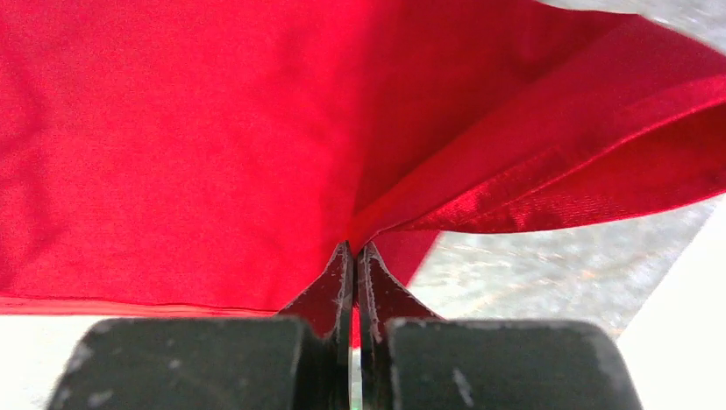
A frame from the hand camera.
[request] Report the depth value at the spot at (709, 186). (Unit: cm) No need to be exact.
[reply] 18 centimeters.
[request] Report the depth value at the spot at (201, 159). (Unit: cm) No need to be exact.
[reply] 19 centimeters.
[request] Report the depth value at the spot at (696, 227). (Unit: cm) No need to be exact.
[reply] 33 centimeters.
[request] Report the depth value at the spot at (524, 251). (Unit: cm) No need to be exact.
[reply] 29 centimeters.
